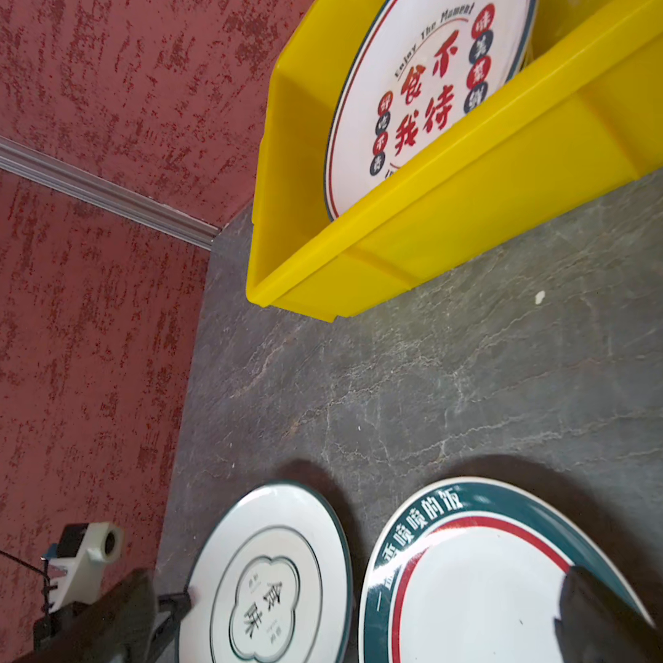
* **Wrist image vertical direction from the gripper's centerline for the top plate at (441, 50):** Up
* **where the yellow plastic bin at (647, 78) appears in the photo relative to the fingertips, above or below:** Above
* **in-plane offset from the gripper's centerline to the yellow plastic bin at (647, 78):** 0.109 m right / 0.108 m up
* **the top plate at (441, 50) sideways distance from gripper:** 0.061 m right
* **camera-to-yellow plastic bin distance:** 0.154 m
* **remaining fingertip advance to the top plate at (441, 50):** 0.287 m
